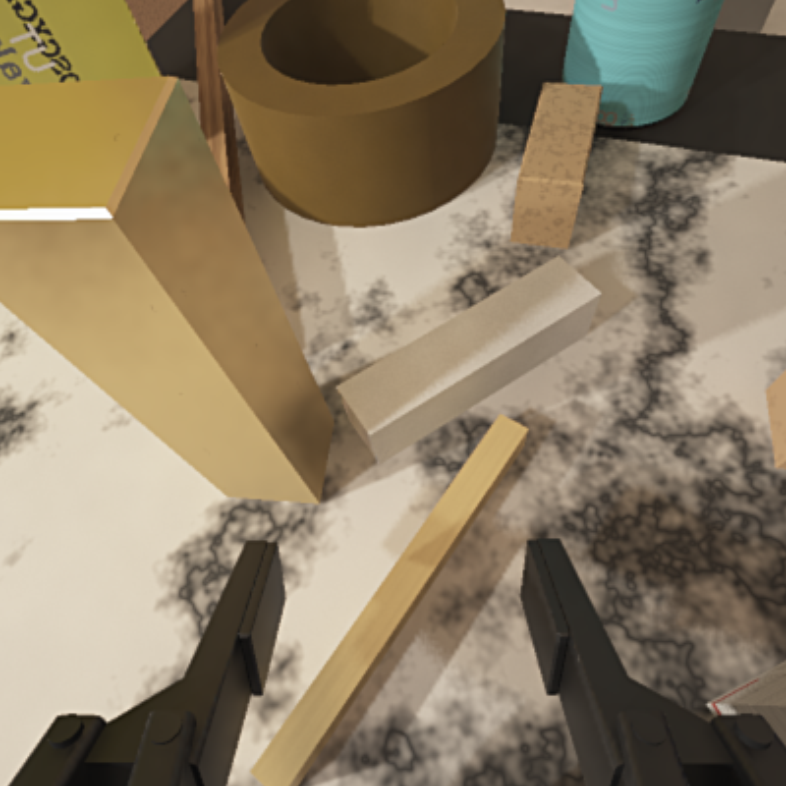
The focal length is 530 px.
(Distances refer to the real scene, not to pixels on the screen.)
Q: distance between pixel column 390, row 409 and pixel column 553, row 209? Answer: approx. 3.8 in
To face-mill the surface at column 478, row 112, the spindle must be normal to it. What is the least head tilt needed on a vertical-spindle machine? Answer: approx. 90 deg
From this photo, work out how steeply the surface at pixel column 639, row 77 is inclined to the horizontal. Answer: approx. 90 deg
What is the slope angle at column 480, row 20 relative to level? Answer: approx. 0 deg
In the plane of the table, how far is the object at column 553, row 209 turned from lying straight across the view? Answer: approx. 74 deg
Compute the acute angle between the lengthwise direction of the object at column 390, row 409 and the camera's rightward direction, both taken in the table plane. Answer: approx. 32 deg
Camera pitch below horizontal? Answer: approx. 59 deg
